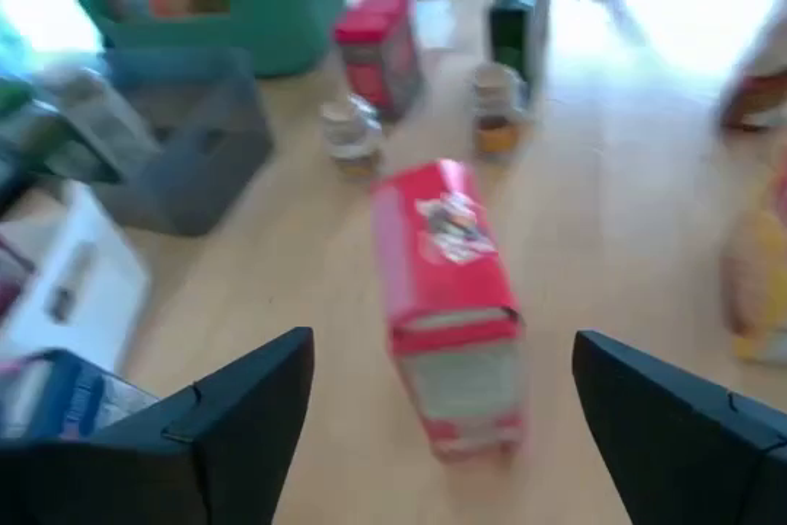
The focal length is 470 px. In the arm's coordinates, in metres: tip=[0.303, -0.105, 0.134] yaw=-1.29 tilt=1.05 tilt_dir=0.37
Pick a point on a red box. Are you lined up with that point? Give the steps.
Red box: at (449, 304)
Spot straight below the gripper: (469, 504)
Error right in the image ≈ 0.003 m
Error up in the image ≈ 0.023 m
Image right, in the arm's axes = (cos(yaw), sin(yaw)) = (cos(-1.29), sin(-1.29)) = (0.277, -0.961)
Image up, in the arm's axes = (-sin(yaw), cos(yaw)) = (0.961, 0.277)
Move = error right × image right + error up × image up = 0.003 × (0.277, -0.961) + 0.023 × (0.961, 0.277) = (0.023, 0.003) m
New position = tip + move = (0.303, -0.105) + (0.023, 0.003) = (0.326, -0.102) m
Distance to move = √(0.023² + 0.003²) = 0.023 m
Lined up (within 0.02 m)? 0.023 ≥ 0.02, so no
